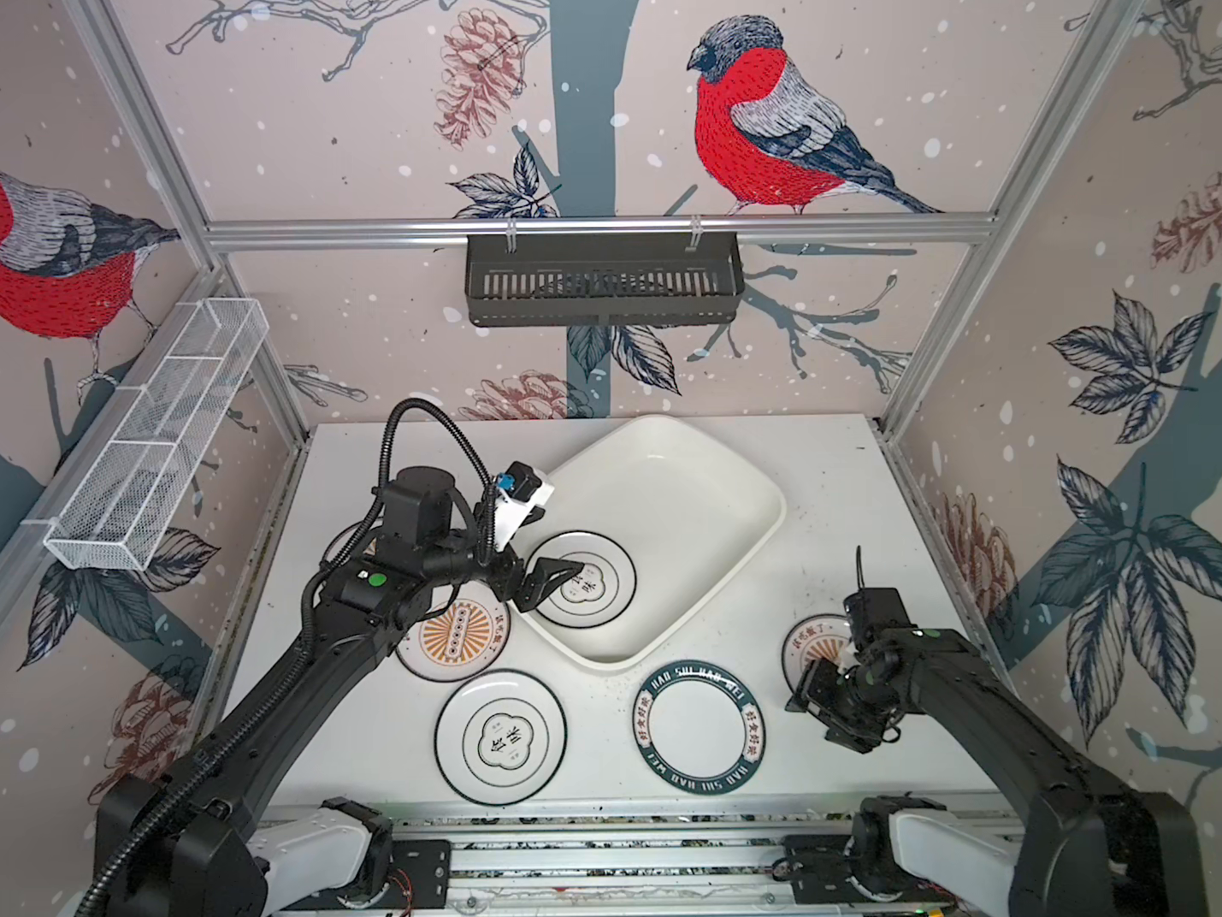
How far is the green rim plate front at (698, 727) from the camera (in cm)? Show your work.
Edge pixels: (650, 775), (746, 679)
Actual size ≈ 19.1 cm
Size in pixels = sqrt((746 - 650)^2 + (775 - 679)^2) = 136 px
Focal length ≈ 620 px
Depth = focal length * actual size / size in pixels = 620 * 19.1 / 136 = 87.1 cm
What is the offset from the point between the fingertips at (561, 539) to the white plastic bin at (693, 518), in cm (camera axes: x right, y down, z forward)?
23.3, -0.3, 34.8
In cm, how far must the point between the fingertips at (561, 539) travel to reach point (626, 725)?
30.6
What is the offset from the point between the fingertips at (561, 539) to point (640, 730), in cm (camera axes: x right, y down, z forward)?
10.9, 27.1, 10.3
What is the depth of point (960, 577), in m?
1.063
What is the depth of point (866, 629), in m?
0.719
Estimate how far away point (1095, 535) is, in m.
0.774
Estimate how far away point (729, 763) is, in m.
0.826
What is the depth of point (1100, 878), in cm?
40.6
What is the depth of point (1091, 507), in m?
0.778
